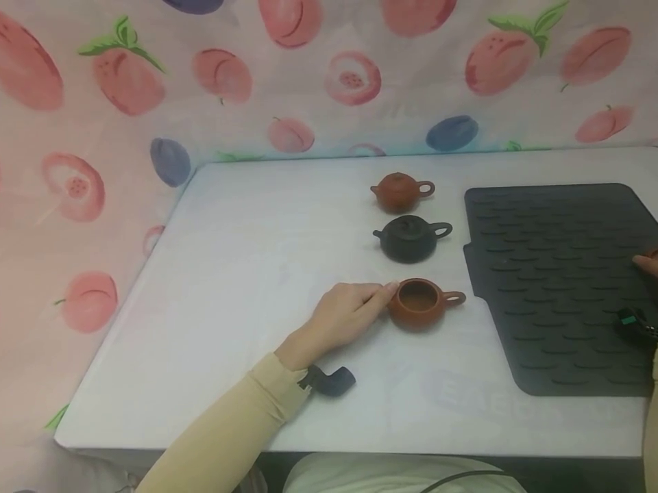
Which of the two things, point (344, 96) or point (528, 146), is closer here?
point (344, 96)

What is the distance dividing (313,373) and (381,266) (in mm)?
217

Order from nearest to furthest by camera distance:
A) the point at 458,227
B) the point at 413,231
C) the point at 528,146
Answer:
the point at 413,231 → the point at 458,227 → the point at 528,146

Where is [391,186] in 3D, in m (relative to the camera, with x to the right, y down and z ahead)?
(0.114, -0.119, 0.586)

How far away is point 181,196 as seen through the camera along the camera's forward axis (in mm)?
715

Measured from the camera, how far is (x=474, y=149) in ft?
2.250

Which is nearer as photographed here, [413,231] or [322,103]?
[413,231]

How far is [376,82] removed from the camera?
1.828ft

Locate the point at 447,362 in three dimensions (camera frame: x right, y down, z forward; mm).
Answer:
(155, 168, 414)

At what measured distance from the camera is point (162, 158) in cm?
66.7

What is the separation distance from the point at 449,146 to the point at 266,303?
513 millimetres

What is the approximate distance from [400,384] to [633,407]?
0.272 metres

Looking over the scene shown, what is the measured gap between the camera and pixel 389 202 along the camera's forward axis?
1.968ft

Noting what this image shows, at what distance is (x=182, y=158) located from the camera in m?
0.720

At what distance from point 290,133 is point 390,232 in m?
0.325

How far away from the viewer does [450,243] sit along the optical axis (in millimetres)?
541

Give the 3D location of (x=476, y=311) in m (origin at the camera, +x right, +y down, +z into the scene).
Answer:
(0.213, 0.104, 0.456)

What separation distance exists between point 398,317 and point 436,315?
0.169 ft

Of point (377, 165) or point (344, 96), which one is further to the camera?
point (377, 165)

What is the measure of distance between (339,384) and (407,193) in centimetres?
37.0

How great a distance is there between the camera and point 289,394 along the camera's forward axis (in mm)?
378

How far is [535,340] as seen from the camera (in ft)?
1.373

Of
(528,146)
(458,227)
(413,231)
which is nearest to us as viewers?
(413,231)
